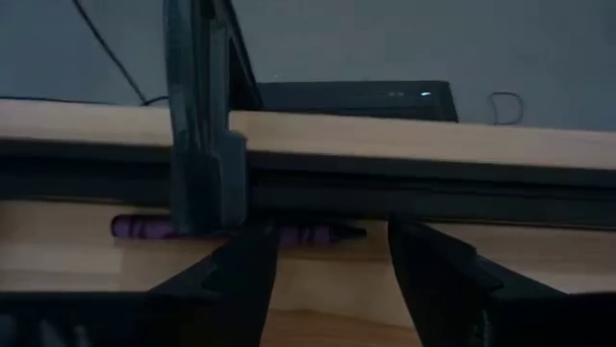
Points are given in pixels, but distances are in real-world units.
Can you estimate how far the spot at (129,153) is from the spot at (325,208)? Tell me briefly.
Just about 6.4 centimetres.
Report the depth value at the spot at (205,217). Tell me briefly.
8.6 centimetres or so.
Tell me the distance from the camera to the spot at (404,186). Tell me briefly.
That's 10.0 centimetres.
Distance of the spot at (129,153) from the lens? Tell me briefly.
9.8 centimetres from the camera.
